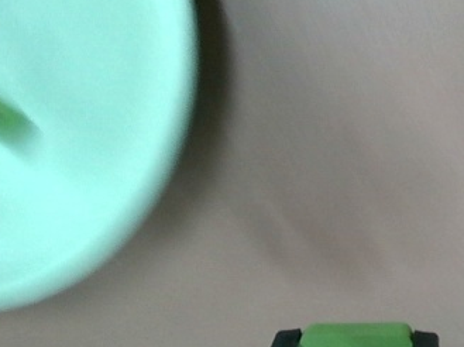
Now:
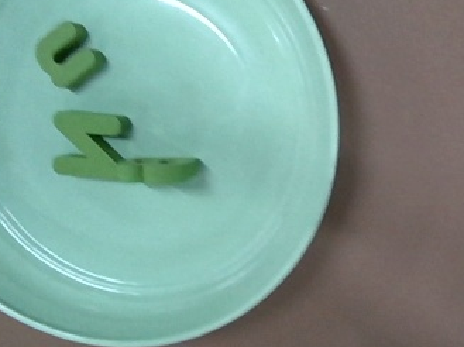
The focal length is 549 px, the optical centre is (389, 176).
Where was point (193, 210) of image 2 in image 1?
[12, 178]
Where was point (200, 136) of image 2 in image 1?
[52, 103]
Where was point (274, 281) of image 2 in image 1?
[46, 291]
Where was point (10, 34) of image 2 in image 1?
out of view
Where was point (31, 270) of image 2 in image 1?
out of view
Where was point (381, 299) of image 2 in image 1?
out of view
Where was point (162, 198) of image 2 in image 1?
out of view
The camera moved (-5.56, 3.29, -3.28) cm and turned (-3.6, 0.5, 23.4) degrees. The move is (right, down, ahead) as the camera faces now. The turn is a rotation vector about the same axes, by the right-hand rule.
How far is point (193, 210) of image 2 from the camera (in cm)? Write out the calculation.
Match in image 1: (12, 178)
Lens distortion: small
Without the rotation = (12, 178) rotated by (3.6, -0.5, -23.4) degrees = (33, 295)
Disparity in x = 33 - 193 = -160 px
Pixels from centre = 33 - 389 = -356 px
Depth = (focal length * move right - pixels from centre * move ahead) / disparity = (549 * (-5.56) - (-356) * (-3.28)) / (-160) = (-3052.44 - 1167.68) / (-160) = -4220.12 / (-160) = 26.4 cm
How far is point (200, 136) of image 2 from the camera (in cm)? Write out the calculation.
Match in image 1: (52, 103)
Lens distortion: small
Without the rotation = (52, 103) rotated by (3.6, -0.5, -23.4) degrees = (36, 211)
Disparity in x = 36 - 200 = -164 px
Pixels from centre = 36 - 389 = -353 px
Depth = (focal length * move right - pixels from centre * move ahead) / disparity = (549 * (-5.56) - (-353) * (-3.28)) / (-164) = (-3052.44 - 1157.84) / (-164) = -4210.28 / (-164) = 25.7 cm
